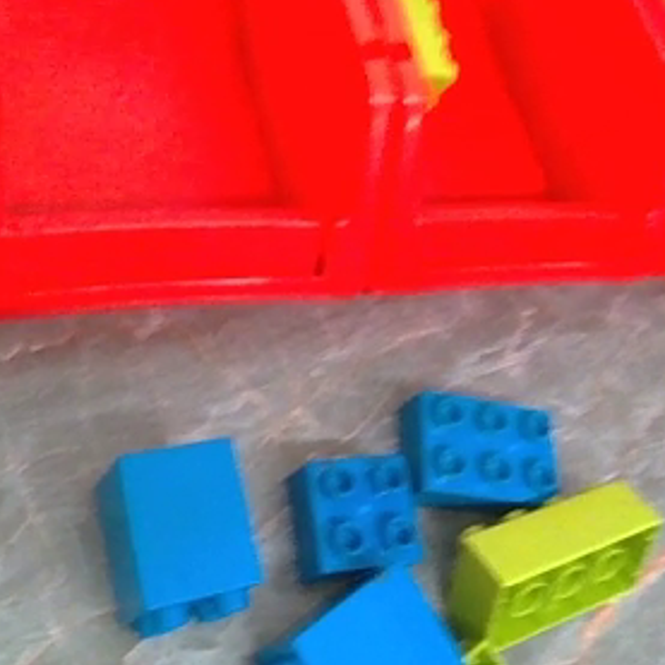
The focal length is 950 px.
**When the big blue brick at 171,510 is pulled away from the long lime green lego at 541,570, which side of the big blue brick at 171,510 goes first, left or right?**
left

**Which side of the long lime green lego at 541,570 is the inner side, facing the big blue brick at 171,510, in the image, left or right?**
left

